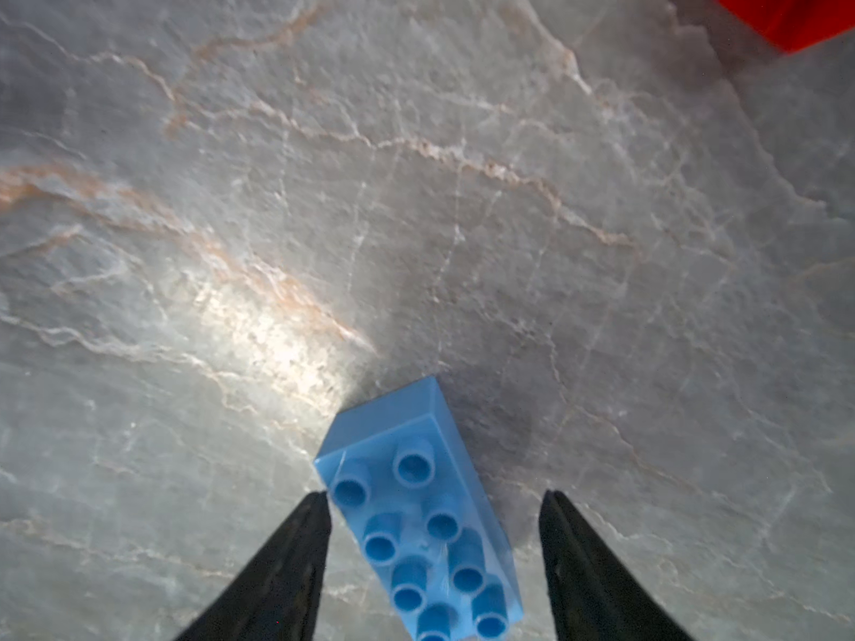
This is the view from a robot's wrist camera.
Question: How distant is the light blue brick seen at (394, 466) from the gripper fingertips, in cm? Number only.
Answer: 2.6

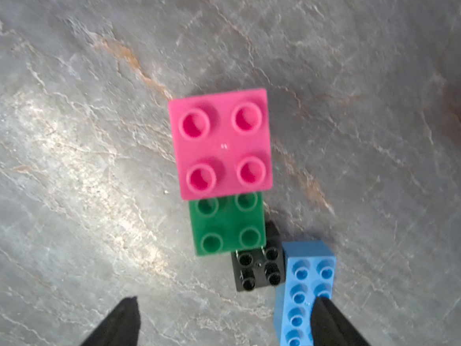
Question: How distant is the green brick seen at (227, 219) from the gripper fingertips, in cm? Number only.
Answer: 3.3

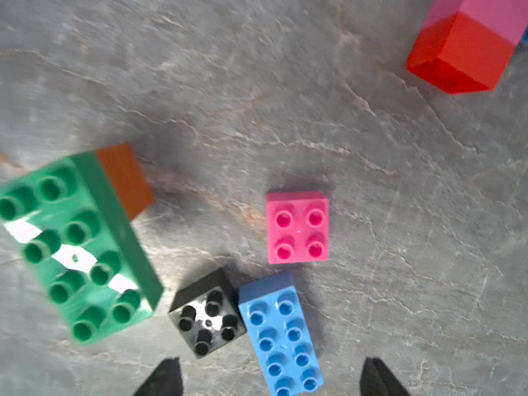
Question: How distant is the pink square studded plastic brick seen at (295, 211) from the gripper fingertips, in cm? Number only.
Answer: 7.9

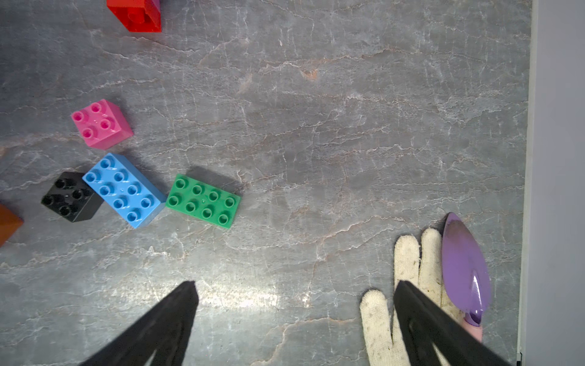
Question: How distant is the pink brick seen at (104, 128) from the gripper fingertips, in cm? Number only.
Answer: 21.7

